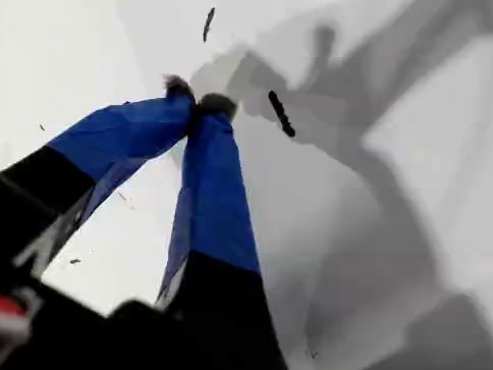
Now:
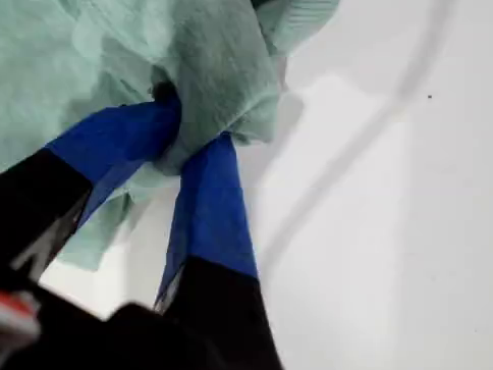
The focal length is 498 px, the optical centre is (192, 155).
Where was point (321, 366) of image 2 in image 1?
out of view
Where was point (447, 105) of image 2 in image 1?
out of view
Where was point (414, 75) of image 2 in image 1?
out of view
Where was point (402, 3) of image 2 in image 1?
out of view
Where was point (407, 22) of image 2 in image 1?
out of view
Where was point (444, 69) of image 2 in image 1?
out of view
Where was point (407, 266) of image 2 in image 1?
out of view
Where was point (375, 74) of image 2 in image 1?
out of view
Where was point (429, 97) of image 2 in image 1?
out of view
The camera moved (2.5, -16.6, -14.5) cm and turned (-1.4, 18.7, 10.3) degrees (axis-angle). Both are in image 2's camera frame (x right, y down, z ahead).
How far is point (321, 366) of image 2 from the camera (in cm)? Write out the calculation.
Match in image 1: out of view, so can't triangulate
Depth by eye: about 27.6 cm
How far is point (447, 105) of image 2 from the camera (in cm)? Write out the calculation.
Match in image 1: out of view, so can't triangulate
Depth by eye: about 21.9 cm
